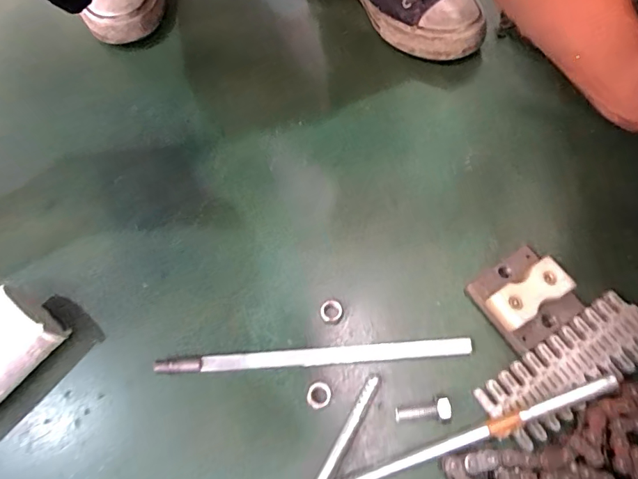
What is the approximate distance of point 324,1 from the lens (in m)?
0.535

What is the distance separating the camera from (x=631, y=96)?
0.375 metres

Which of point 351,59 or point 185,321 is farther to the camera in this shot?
point 351,59

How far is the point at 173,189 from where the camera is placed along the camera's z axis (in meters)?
0.433

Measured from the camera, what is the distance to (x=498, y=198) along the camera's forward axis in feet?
1.345

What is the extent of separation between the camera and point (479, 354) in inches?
13.70

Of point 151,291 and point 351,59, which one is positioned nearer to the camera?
point 151,291

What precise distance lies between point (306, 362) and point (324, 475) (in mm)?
82

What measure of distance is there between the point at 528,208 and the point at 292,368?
25.6 cm

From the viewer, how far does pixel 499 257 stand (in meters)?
0.383

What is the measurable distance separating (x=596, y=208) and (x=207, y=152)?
0.376 meters

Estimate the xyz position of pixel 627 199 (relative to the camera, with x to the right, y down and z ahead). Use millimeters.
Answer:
(284, -37, 403)

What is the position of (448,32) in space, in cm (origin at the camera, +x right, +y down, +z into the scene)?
(13.0, -20.7, 43.8)

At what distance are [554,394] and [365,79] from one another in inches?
13.83

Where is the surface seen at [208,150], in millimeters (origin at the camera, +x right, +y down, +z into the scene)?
(-114, -92, 452)

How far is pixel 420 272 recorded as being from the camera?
1.271 ft

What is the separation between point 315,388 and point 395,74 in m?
0.340

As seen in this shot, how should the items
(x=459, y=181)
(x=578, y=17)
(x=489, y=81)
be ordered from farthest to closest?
(x=489, y=81) → (x=459, y=181) → (x=578, y=17)

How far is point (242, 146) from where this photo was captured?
45.0 centimetres

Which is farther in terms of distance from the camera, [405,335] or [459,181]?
[459,181]

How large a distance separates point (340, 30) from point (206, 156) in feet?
0.726

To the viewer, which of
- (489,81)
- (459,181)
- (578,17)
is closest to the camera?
(578,17)

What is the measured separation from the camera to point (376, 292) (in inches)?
15.10
